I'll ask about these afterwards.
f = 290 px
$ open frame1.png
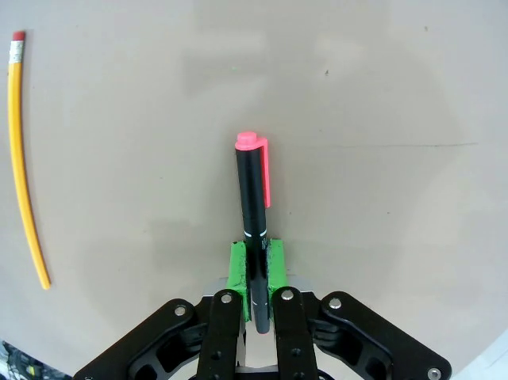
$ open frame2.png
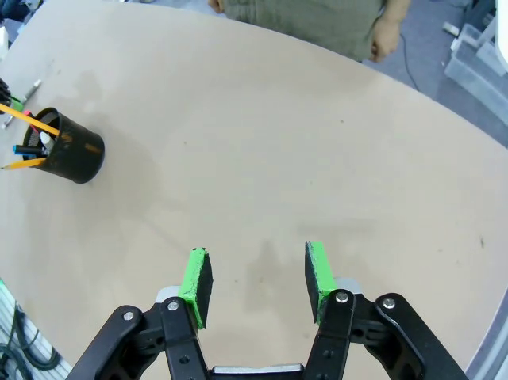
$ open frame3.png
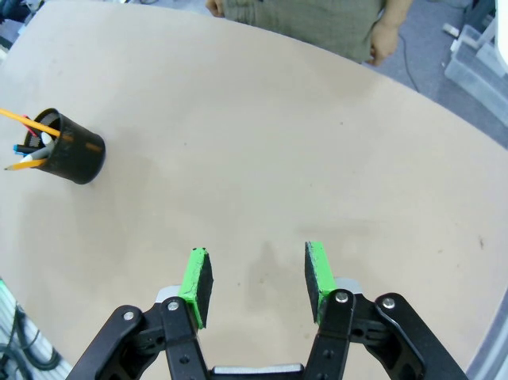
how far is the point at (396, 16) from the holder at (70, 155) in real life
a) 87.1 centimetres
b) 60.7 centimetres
b) 60.7 centimetres
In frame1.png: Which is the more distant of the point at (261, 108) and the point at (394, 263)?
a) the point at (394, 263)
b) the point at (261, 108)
a) the point at (394, 263)
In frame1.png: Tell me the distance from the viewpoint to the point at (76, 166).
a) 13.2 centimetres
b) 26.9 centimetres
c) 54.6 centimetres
a) 13.2 centimetres
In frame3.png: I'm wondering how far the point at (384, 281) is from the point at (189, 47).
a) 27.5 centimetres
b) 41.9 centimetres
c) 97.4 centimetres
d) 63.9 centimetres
b) 41.9 centimetres
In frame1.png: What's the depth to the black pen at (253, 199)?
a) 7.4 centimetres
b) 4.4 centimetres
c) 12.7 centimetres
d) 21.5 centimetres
c) 12.7 centimetres
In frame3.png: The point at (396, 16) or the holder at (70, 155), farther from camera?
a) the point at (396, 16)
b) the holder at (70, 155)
a) the point at (396, 16)
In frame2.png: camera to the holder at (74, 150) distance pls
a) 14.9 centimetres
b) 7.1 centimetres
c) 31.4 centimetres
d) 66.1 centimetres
c) 31.4 centimetres
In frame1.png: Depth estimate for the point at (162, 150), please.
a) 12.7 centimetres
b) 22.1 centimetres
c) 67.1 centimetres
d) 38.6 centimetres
a) 12.7 centimetres
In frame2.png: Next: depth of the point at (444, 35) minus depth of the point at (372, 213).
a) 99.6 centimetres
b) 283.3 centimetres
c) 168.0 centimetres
a) 99.6 centimetres
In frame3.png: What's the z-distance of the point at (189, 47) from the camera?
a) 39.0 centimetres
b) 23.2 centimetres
a) 39.0 centimetres
